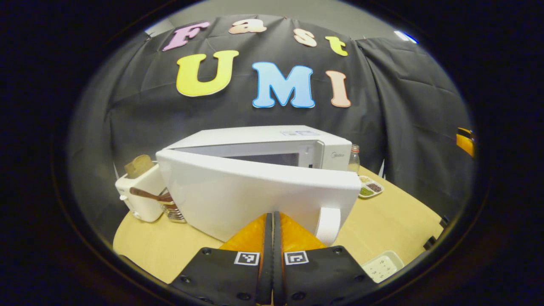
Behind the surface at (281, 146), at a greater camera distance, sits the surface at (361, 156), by 57 centimetres.
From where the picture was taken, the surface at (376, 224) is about 29 centimetres away.
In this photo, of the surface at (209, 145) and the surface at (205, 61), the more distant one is the surface at (205, 61).
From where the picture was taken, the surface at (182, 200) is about 23 centimetres away.
